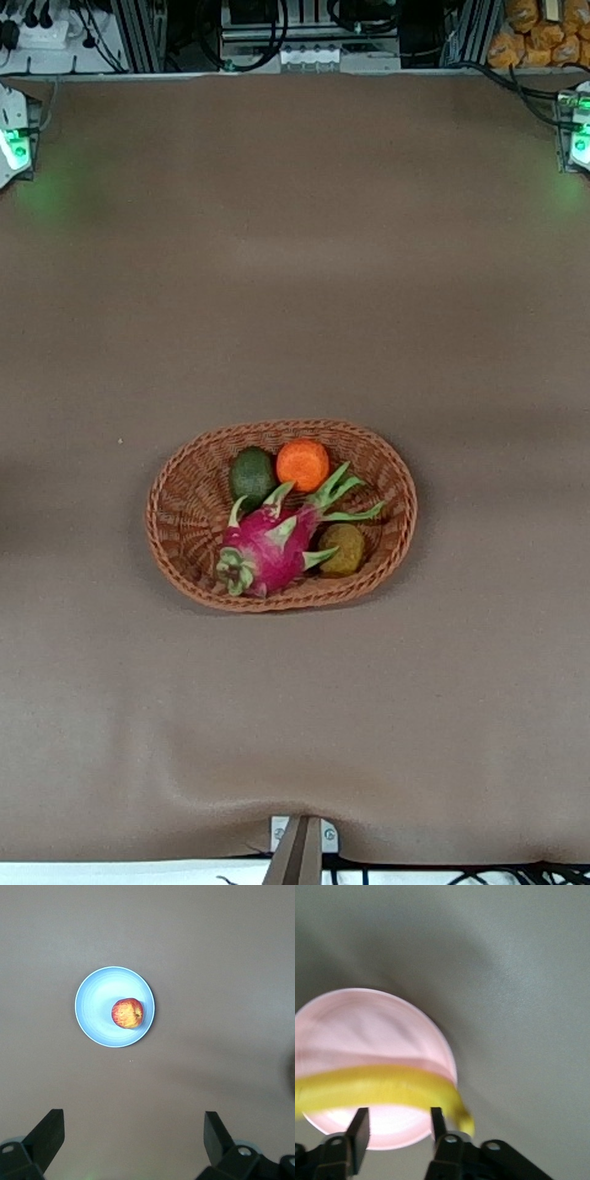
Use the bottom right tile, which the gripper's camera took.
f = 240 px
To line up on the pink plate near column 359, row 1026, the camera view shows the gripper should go up.
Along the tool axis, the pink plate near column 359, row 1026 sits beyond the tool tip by 11.4 centimetres.
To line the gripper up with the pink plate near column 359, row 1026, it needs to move 5.1 centimetres to the left.
